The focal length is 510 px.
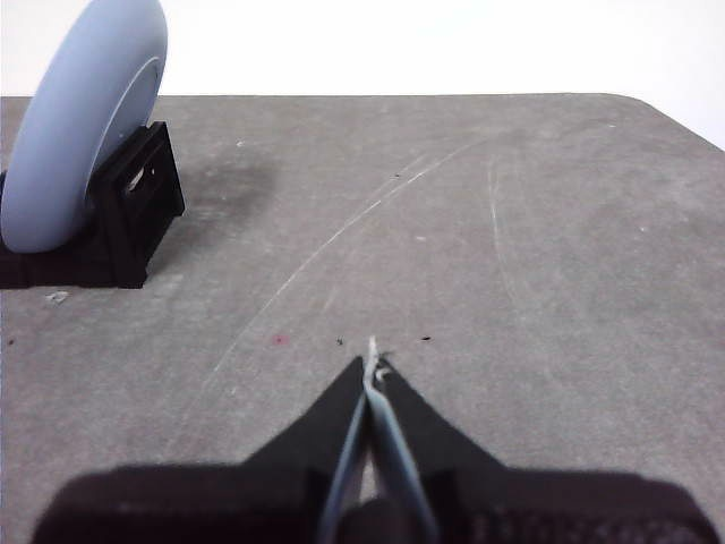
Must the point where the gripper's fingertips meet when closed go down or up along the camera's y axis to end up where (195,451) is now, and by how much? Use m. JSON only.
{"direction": "down", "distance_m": 0.061}

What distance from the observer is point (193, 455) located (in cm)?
24.3

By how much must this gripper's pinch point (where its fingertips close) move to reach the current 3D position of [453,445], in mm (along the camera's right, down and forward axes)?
(14, 3, -48)

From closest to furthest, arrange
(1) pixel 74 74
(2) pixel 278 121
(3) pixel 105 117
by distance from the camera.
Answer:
(1) pixel 74 74, (3) pixel 105 117, (2) pixel 278 121

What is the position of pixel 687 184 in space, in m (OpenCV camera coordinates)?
(0.311, -0.085, 0.505)

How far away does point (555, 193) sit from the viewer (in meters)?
0.49

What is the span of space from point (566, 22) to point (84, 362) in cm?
71.0

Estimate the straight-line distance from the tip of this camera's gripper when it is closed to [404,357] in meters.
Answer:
0.17

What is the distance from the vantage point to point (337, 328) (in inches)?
12.67

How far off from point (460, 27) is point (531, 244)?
0.42 metres

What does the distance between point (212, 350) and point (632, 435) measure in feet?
0.76

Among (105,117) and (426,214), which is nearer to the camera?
(105,117)

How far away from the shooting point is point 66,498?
5.3cm

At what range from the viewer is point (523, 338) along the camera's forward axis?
315mm

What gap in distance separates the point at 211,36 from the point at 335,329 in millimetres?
535

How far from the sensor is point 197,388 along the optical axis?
0.913 feet

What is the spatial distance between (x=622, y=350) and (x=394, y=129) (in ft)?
1.34

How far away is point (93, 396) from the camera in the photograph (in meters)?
0.27

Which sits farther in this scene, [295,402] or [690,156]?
[690,156]

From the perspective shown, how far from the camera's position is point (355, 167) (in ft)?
1.75

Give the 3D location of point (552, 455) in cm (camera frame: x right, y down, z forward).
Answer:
(8.7, 8.9, 24.6)

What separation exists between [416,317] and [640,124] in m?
0.50

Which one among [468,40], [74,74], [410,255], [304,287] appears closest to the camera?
[74,74]

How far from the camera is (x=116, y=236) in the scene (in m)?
0.33

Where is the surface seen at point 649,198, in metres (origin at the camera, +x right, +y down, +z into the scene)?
(0.258, -0.067, 0.477)

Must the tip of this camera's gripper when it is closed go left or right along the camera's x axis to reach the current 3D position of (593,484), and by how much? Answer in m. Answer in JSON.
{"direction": "right", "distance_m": 0.024}

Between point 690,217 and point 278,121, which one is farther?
point 278,121
